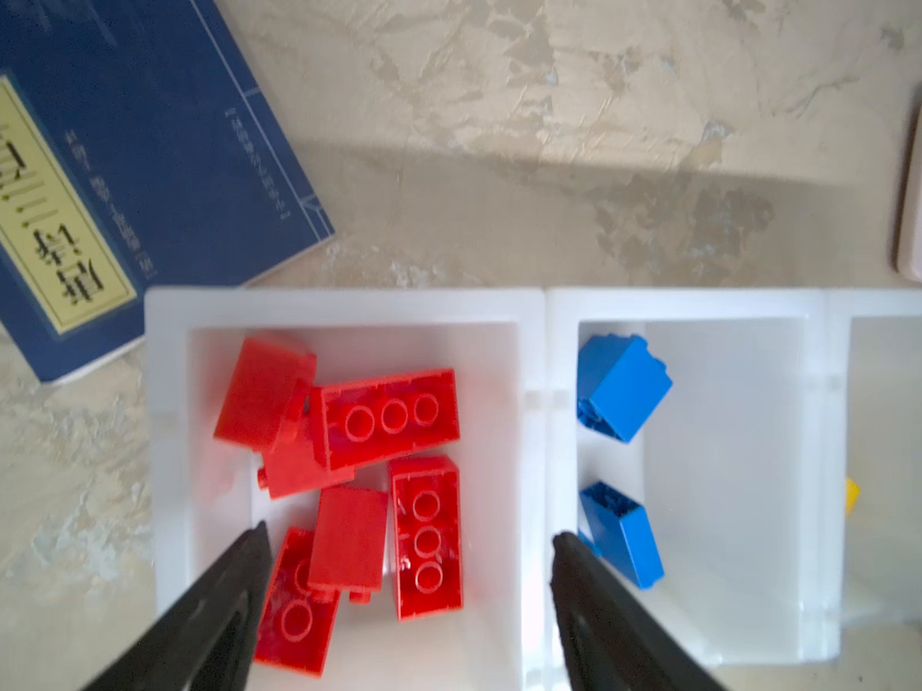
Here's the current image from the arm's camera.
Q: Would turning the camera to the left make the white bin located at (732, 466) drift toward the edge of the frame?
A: yes
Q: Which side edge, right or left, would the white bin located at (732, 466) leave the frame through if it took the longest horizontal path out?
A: left
